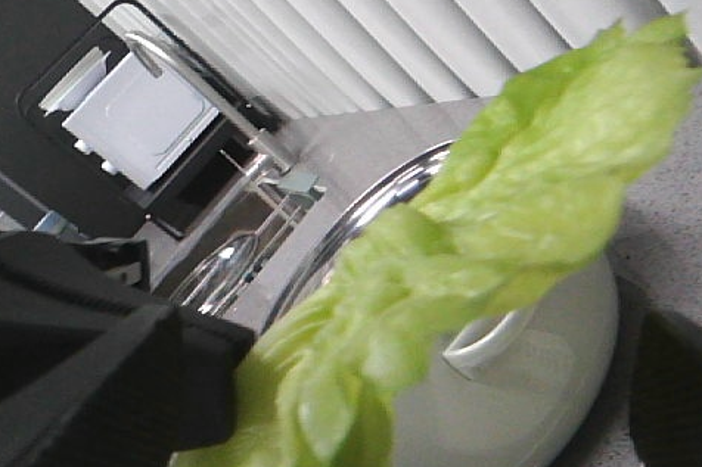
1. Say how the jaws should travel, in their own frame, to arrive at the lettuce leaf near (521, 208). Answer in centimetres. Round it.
right: 2 cm, up: 2 cm and forward: 1 cm
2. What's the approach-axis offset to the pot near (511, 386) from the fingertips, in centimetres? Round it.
23 cm
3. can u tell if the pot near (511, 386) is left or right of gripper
right
